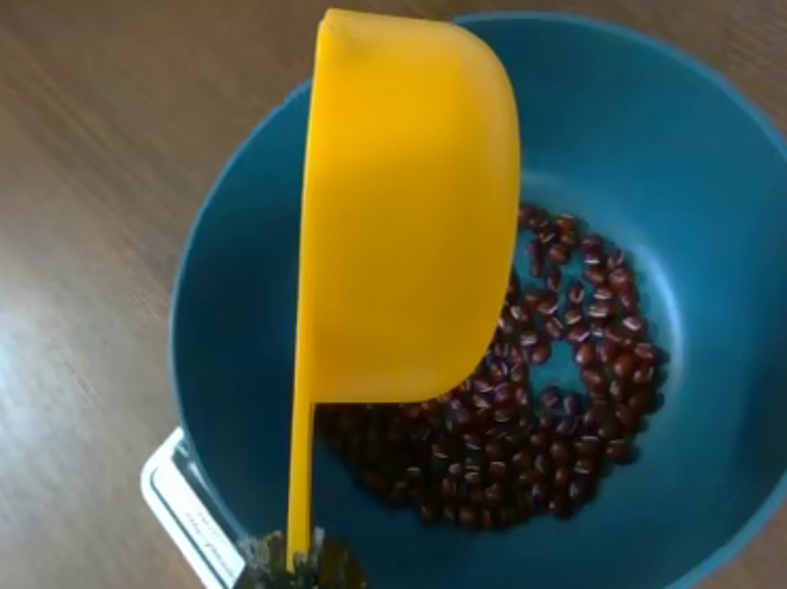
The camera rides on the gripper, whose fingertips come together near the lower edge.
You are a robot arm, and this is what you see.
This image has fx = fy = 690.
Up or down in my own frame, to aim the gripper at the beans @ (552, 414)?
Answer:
Down
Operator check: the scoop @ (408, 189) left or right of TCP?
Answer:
Right
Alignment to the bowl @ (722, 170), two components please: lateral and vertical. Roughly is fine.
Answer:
11 cm right; 3 cm up
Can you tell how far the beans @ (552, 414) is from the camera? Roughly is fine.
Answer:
22 cm
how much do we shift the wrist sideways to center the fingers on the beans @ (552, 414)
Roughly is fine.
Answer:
8 cm right
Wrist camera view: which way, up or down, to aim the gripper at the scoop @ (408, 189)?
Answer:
Up
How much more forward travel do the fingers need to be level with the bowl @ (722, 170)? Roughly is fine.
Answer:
11 cm
